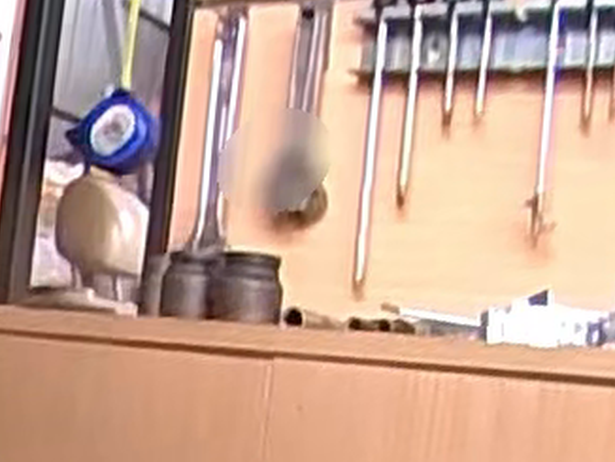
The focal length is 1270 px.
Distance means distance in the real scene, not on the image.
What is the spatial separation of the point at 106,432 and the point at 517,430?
0.299 meters

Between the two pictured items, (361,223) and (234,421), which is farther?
(361,223)

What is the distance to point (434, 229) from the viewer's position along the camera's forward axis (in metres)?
1.078

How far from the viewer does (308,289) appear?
1.132 metres

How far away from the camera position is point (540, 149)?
1037 millimetres

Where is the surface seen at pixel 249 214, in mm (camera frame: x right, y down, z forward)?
(-52, -15, 1161)

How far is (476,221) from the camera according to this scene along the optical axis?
3.474 feet

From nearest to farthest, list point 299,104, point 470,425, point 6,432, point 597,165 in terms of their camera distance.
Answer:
point 470,425 < point 6,432 < point 597,165 < point 299,104

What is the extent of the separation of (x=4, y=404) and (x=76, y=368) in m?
0.065

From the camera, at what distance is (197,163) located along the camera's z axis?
3.940ft

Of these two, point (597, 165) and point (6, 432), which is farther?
point (597, 165)

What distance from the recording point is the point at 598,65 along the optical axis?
3.394 feet

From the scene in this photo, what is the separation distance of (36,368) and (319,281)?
11.69 inches

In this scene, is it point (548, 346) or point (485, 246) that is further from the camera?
point (485, 246)

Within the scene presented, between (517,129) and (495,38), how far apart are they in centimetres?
8.4

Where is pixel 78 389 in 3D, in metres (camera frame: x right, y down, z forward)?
(-0.163, 0.113, 0.899)

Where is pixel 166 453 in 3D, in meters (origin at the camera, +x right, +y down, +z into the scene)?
(-0.097, 0.154, 0.869)

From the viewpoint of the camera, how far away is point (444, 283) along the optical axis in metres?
1.060

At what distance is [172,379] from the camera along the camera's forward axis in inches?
34.34

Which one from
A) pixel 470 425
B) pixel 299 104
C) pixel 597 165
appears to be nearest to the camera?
pixel 470 425

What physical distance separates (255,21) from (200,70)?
0.072 metres

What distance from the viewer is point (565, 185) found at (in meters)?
1.023

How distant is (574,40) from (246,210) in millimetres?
326
